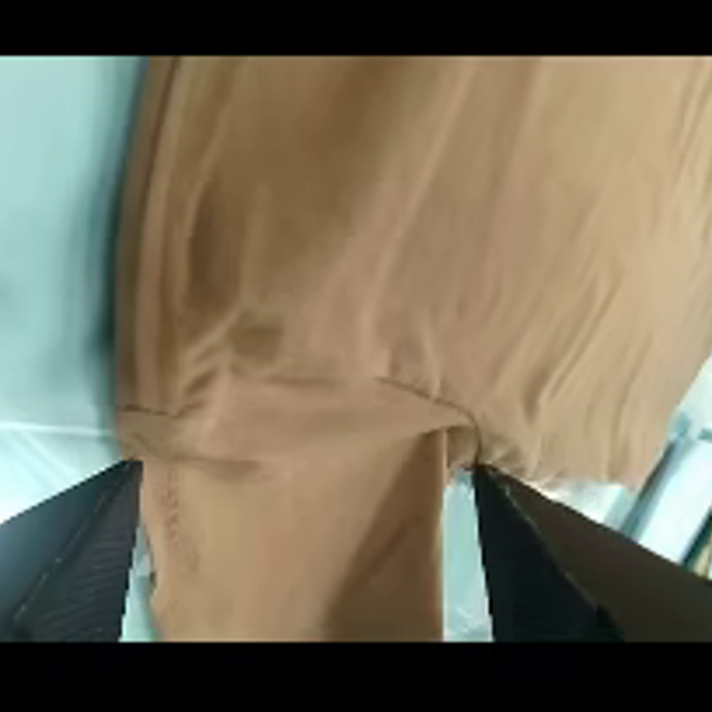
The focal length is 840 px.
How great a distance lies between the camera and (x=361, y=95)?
23.7 centimetres

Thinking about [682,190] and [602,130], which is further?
[682,190]

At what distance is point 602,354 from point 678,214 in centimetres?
9.4

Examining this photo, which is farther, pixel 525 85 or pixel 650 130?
pixel 650 130

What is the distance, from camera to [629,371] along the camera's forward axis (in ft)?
1.83

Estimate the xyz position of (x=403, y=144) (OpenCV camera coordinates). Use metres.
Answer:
(0.014, -0.065, 0.258)

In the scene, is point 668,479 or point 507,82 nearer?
point 507,82

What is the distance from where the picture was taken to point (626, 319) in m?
0.51

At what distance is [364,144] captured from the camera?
0.807 feet

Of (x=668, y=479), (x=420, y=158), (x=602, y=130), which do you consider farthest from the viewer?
(x=668, y=479)

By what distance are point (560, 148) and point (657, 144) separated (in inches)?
4.38

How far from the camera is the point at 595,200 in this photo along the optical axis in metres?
0.39

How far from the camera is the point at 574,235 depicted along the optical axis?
39.3 cm

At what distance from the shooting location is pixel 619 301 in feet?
1.58

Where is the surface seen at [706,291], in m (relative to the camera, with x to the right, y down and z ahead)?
(0.256, -0.047, 0.624)

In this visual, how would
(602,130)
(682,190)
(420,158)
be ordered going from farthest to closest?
1. (682,190)
2. (602,130)
3. (420,158)

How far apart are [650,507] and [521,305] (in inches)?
20.33

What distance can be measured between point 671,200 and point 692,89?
6.8 centimetres

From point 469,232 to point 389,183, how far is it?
0.199ft

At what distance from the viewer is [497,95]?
28.8 cm

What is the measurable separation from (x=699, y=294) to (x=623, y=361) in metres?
0.12

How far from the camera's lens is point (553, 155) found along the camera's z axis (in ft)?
1.12

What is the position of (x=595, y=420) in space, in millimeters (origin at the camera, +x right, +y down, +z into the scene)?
(152, 41, 541)
